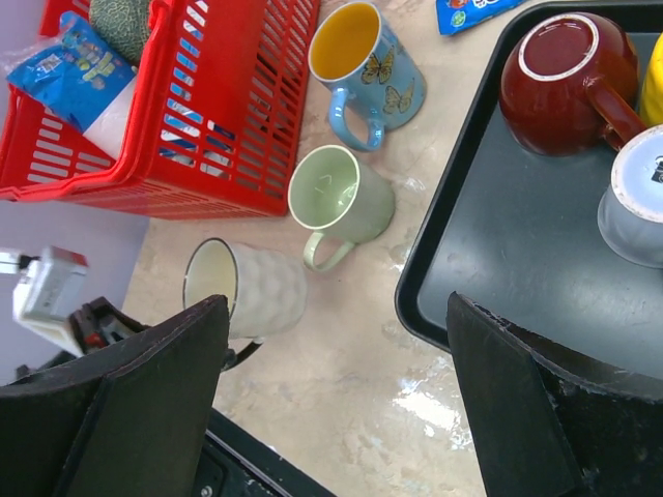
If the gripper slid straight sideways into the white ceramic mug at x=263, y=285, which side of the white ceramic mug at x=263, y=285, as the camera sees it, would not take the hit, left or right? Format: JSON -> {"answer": "left"}
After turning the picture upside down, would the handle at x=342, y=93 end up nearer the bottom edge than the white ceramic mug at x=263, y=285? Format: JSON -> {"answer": "yes"}
